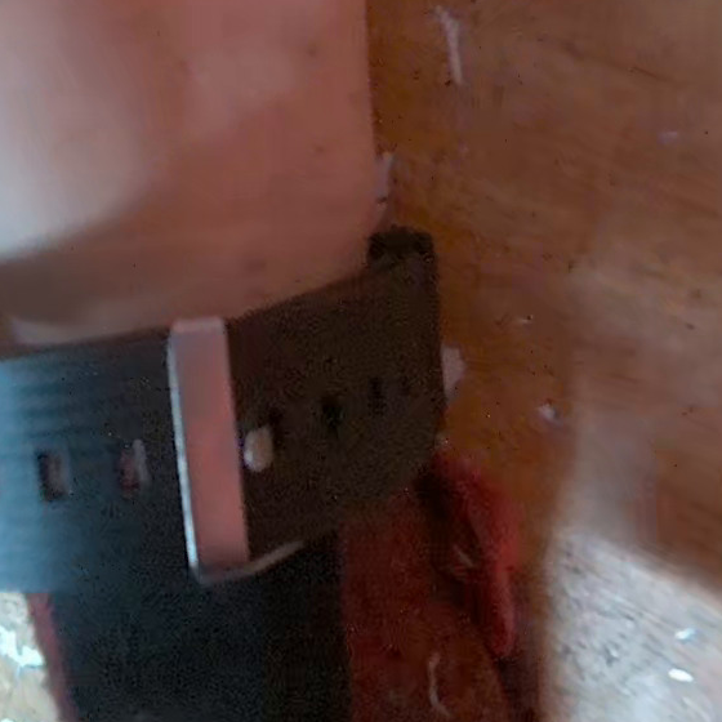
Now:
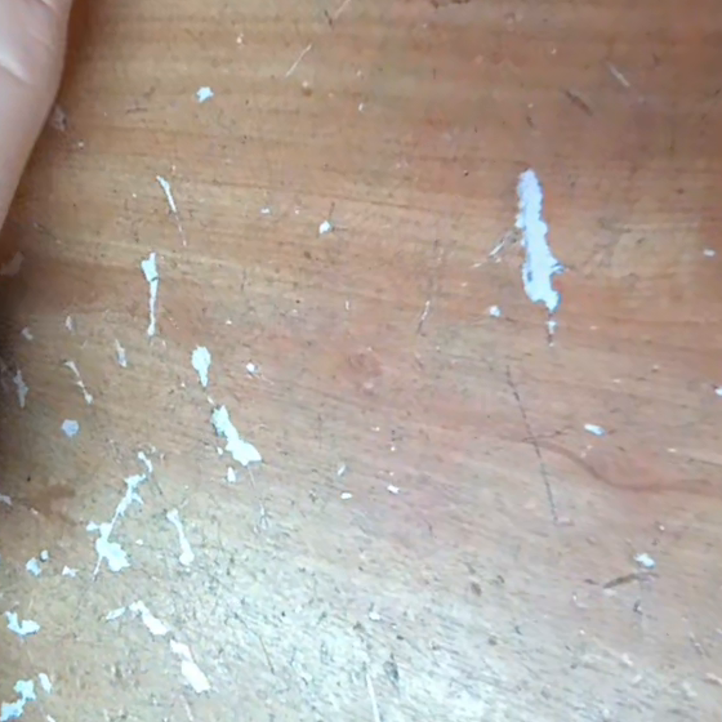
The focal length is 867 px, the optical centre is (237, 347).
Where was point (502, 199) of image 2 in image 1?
out of view
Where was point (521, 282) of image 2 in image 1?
out of view
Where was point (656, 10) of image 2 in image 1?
out of view
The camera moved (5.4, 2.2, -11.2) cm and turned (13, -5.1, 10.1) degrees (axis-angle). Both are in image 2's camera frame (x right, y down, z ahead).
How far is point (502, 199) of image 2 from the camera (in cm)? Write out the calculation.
Same point in image 1: out of view, so can't triangulate
Estimated depth ≈ 19.1 cm
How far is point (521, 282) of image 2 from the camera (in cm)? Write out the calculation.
Same point in image 1: out of view, so can't triangulate
Estimated depth ≈ 19.1 cm
